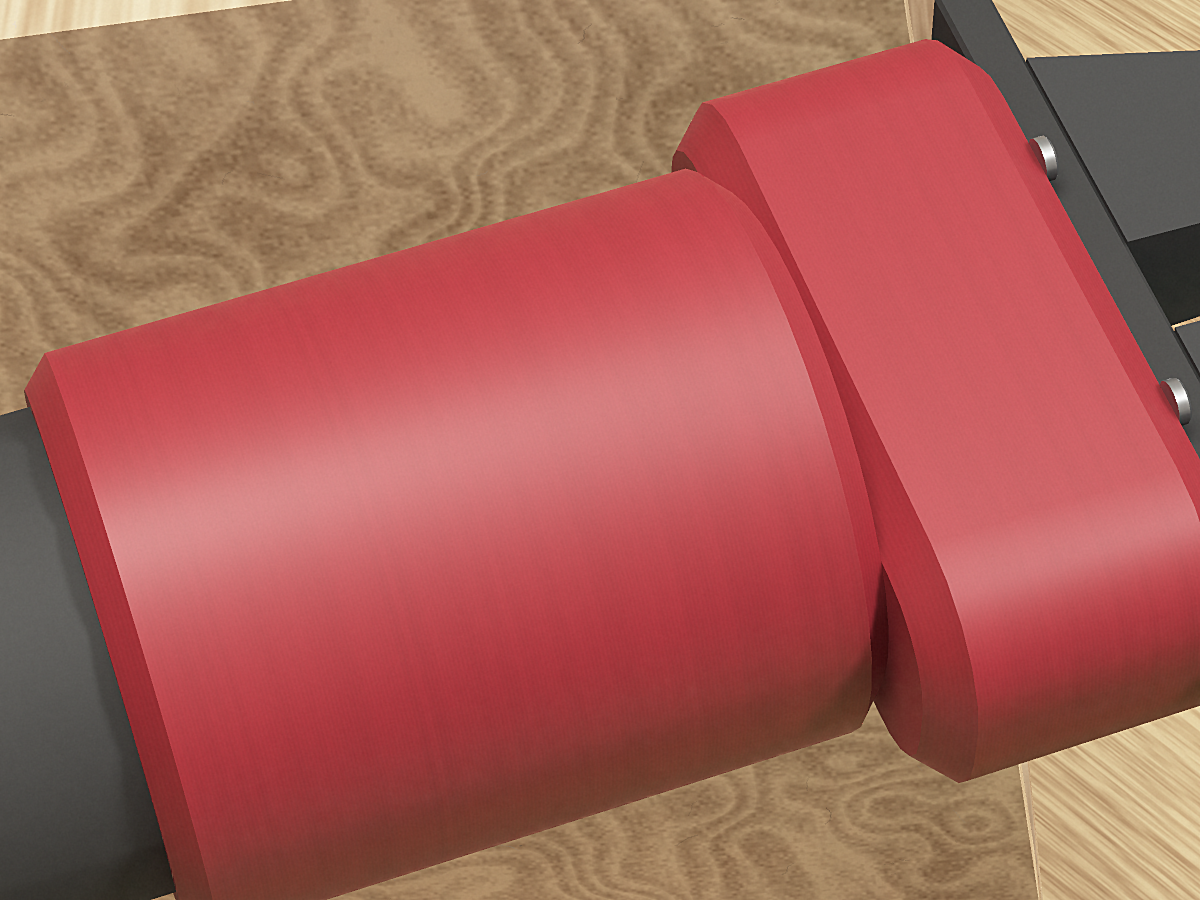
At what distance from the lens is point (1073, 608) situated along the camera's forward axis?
35.1cm

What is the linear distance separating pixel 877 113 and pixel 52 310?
5.78 inches

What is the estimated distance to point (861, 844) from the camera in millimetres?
582

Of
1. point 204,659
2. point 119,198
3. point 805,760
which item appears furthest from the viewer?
point 805,760

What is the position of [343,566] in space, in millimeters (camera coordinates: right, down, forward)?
(-24, 11, 340)

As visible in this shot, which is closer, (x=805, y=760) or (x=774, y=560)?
(x=774, y=560)

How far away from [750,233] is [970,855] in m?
0.247

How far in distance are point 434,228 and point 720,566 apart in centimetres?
13.6

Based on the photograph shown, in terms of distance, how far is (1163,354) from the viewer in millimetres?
373

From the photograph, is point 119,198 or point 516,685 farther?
point 119,198

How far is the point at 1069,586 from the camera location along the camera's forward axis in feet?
1.150

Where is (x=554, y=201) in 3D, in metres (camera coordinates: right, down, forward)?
(-0.006, -0.033, 0.469)

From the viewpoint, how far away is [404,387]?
346mm

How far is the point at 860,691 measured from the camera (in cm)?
36.1

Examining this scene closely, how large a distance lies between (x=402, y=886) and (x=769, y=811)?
0.208ft

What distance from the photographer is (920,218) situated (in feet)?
1.226

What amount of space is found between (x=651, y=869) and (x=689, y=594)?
0.246 m

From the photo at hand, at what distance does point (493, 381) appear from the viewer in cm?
34.7

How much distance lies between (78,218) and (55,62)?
28mm

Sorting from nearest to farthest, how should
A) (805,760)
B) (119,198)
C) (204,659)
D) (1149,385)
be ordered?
(204,659)
(1149,385)
(119,198)
(805,760)

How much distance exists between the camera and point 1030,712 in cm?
35.5

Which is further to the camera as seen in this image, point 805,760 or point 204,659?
point 805,760

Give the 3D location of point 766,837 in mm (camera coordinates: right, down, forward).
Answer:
(27, 63, 580)
